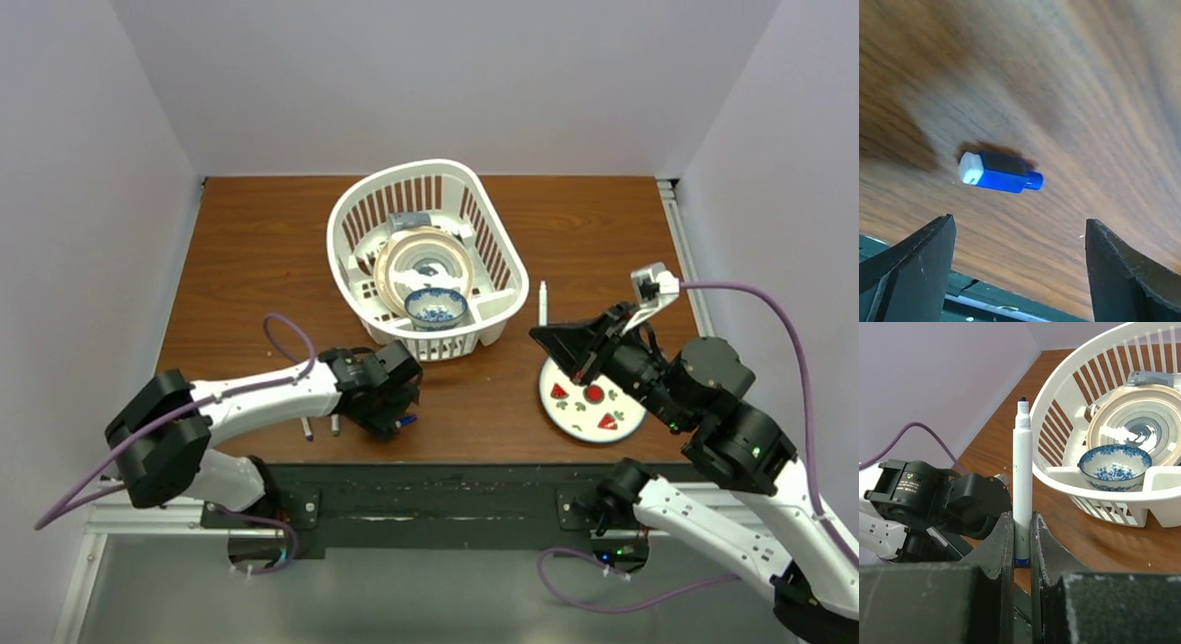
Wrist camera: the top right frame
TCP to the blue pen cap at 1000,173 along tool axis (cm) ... 2.1
